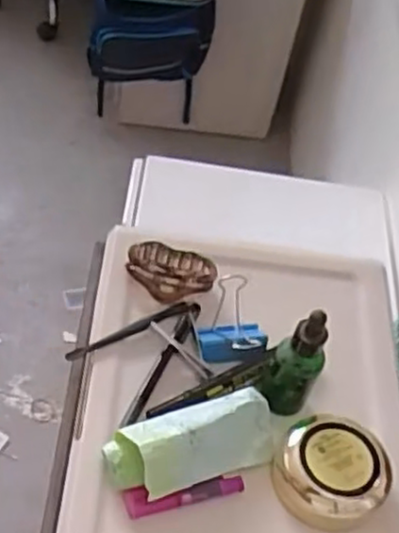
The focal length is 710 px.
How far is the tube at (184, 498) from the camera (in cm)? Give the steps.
Endpoints: (124, 506), (243, 479)
Actual span ≈ 7.8 cm
Apparent span = √((243 − 124)² + (506 − 479)²) = 122 px
Depth = focal length × actual span ÷ apparent span = 710 × 7.8 ÷ 122 = 45.4 cm
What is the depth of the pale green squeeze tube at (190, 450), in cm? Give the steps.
Endpoints: (105, 473), (275, 419)
Actual span ≈ 11.5 cm
Apparent span = √((275 − 105)² + (473 − 419)²) = 178 px
Depth = focal length × actual span ÷ apparent span = 710 × 11.5 ÷ 178 = 45.9 cm
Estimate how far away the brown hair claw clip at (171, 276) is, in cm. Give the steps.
Endpoints: (126, 260), (213, 286)
Actual span ≈ 7.1 cm
Apparent span = √((213 − 126)² + (286 − 260)²) = 91 px
Depth = focal length × actual span ÷ apparent span = 710 × 7.1 ÷ 91 = 55.4 cm
